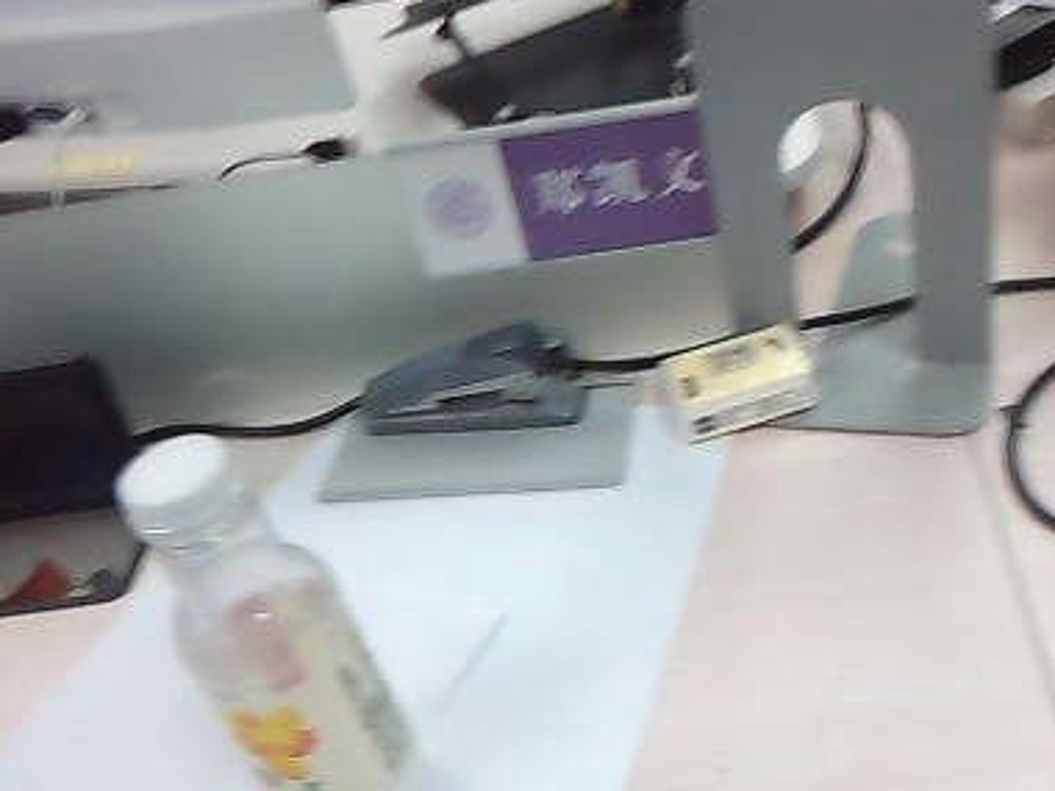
The grey stapler width?
5.4 cm.
If I drew a straight line from the bottle seen at (265, 628) to the grey stapler seen at (506, 378), how long would it be?
29.1 cm.
How long is the grey stapler in reality?
12.0 cm.
What's the range from the camera to the grey stapler?
74.2 cm.
